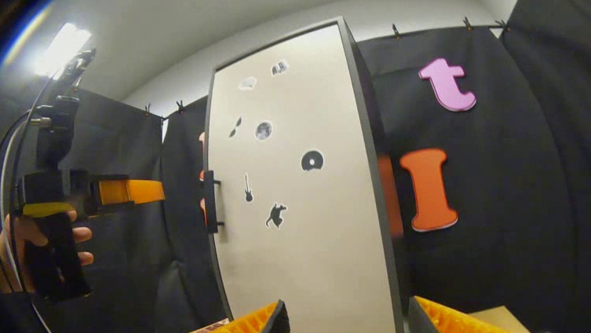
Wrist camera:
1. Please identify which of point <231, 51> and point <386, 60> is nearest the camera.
Point <386, 60>
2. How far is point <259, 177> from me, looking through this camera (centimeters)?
49.4 centimetres
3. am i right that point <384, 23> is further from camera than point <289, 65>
Yes
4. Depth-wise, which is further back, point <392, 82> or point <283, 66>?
Point <392, 82>
